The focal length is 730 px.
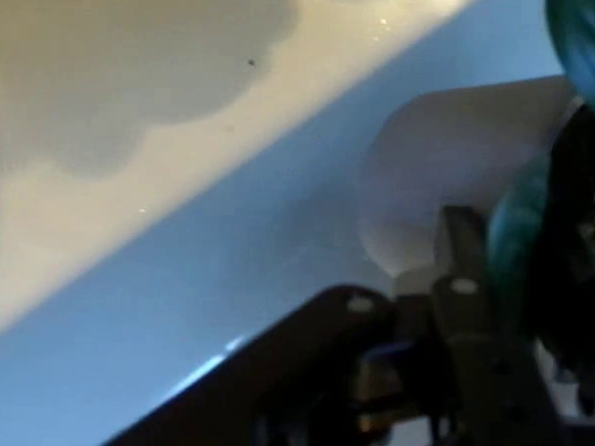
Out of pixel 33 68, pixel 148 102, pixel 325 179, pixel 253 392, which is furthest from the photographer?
pixel 325 179

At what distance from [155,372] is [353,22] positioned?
0.167 metres

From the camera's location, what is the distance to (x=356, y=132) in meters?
0.312

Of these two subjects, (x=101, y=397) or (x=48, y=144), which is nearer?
(x=48, y=144)

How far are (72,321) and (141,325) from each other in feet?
0.087

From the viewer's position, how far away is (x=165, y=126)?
280mm

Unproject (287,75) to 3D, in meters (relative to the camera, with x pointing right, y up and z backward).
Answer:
(-0.004, 0.059, -0.289)

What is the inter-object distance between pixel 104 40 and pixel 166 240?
0.085m

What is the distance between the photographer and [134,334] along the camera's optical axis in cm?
31.0

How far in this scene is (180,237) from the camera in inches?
11.92

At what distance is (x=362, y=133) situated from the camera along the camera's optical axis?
0.313 m

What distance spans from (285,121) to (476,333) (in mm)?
202

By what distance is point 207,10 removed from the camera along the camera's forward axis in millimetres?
264

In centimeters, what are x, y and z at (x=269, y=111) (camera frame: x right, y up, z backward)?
(-1.1, 4.5, -29.3)

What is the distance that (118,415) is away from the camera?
320 mm

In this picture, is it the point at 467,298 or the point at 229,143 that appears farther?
the point at 229,143

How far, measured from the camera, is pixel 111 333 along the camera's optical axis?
307 millimetres

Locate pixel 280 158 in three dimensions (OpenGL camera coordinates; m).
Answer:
(-0.007, 0.027, -0.304)

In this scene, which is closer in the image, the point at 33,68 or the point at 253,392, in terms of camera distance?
the point at 253,392

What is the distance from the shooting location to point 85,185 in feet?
0.913

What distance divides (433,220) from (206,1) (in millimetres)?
128

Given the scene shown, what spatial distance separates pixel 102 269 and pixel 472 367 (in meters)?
0.223

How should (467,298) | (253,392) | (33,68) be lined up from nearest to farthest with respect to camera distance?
(253,392), (467,298), (33,68)
